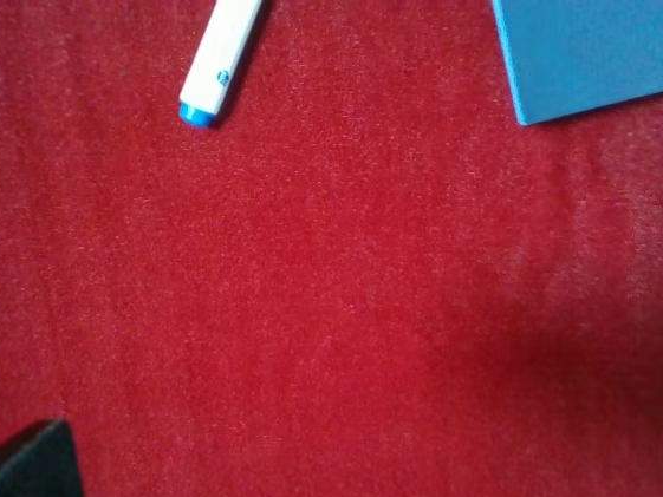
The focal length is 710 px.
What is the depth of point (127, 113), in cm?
31.7
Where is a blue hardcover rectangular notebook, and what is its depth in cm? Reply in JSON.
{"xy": [579, 56], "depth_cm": 29.3}
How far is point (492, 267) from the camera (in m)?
0.323
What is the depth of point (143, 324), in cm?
33.5
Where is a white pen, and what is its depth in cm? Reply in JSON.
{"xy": [235, 20], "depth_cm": 30.1}
